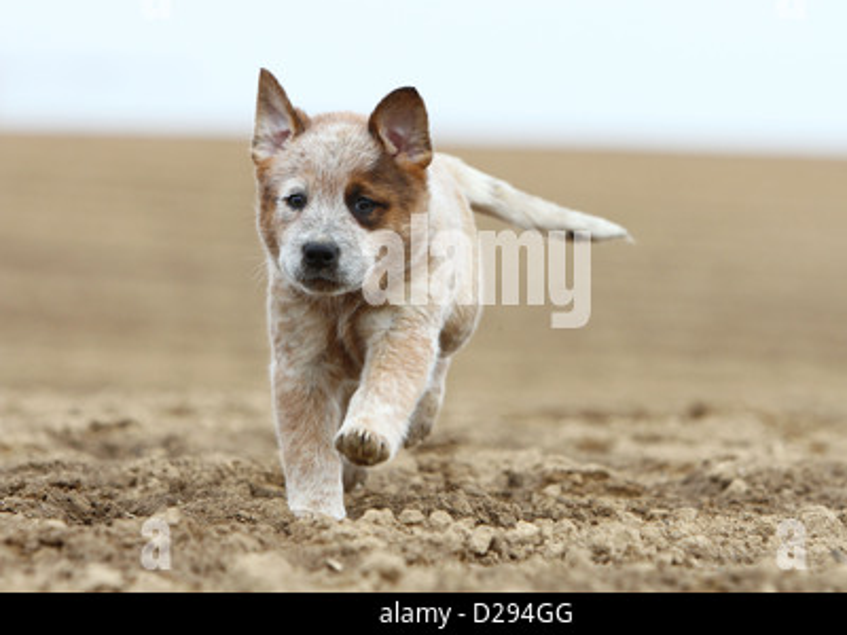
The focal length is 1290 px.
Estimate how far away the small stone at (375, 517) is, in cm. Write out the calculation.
Opposite edges: (359, 518), (395, 518)
Actual size ~ 14.5 cm
Size in the image = 395 - 359 = 36 px
Depth = focal length * actual size / size in the image = 1290 * 14.5 / 36 = 519.6 cm
